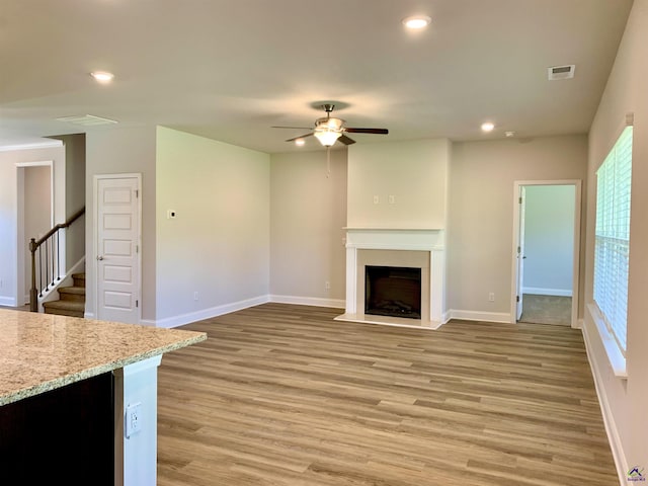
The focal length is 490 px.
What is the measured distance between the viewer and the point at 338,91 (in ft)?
14.9

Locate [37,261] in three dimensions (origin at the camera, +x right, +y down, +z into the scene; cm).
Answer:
(-482, 32, 820)

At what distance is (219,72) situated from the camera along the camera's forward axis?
3.98 m

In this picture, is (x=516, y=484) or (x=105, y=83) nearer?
(x=516, y=484)

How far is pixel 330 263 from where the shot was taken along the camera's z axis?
27.5 feet

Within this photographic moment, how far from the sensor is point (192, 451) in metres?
2.99

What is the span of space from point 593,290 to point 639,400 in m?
2.91

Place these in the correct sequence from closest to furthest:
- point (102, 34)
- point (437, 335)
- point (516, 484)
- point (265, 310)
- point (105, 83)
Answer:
point (516, 484) < point (102, 34) < point (105, 83) < point (437, 335) < point (265, 310)

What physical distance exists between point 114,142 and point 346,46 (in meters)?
4.35

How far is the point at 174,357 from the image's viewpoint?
16.8 ft

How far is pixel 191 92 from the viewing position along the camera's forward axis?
461 centimetres

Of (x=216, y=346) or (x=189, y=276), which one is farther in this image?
(x=189, y=276)

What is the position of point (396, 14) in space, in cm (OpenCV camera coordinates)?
(43, -135, 288)

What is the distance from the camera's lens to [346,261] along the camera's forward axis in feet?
25.4

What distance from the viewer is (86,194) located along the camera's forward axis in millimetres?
6828

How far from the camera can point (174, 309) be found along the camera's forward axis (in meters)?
6.64

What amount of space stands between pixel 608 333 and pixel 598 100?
2.47 metres

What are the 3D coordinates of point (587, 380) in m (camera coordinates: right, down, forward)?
(2.40, 1.25, 4.43)

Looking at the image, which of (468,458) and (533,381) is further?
(533,381)

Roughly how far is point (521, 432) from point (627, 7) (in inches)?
106

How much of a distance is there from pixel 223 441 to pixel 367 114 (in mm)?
3795

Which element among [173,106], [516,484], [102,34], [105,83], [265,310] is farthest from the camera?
[265,310]

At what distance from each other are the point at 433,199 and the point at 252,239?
3.15 meters
